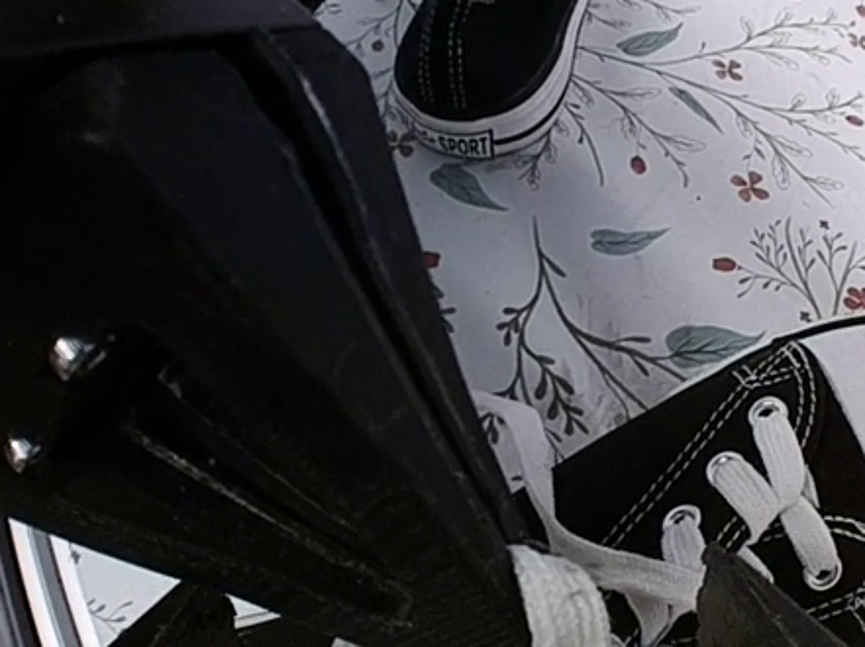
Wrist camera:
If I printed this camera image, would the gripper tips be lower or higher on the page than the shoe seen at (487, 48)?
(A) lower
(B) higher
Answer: (A) lower
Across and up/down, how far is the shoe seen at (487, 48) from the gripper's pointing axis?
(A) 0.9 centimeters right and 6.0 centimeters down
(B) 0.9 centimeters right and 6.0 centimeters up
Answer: (B) 0.9 centimeters right and 6.0 centimeters up
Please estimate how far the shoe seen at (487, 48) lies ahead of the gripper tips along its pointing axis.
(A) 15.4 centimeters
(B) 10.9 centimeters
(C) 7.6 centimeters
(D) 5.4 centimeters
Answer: (A) 15.4 centimeters
